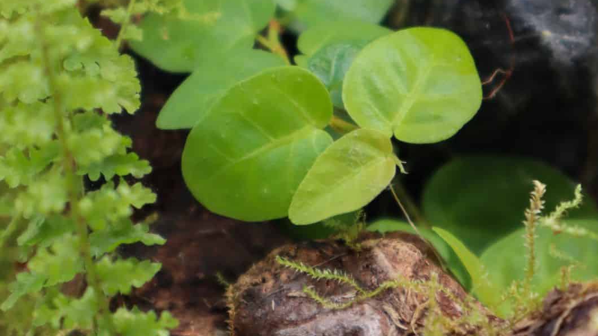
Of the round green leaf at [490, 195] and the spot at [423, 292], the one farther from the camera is the round green leaf at [490, 195].
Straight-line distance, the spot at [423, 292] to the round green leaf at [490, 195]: 4cm.
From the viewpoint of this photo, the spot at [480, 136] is 20cm away.
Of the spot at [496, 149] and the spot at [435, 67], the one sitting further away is the spot at [496, 149].
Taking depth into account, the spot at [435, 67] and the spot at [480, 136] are 3cm apart.
